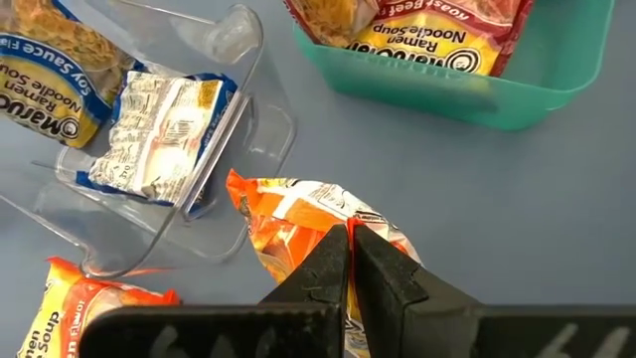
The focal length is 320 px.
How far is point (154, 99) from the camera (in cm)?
27.6
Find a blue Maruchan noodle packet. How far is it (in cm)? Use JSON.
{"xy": [65, 68], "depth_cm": 27.4}
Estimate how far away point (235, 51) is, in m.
0.287
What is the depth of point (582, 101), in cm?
23.0
